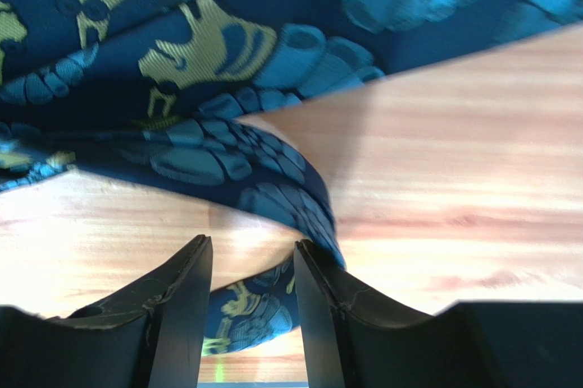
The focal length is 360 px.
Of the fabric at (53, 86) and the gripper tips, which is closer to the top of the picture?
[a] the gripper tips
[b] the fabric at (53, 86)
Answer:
b
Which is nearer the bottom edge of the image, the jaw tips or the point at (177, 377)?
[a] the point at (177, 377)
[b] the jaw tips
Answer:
a
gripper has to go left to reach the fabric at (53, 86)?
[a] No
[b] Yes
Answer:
b
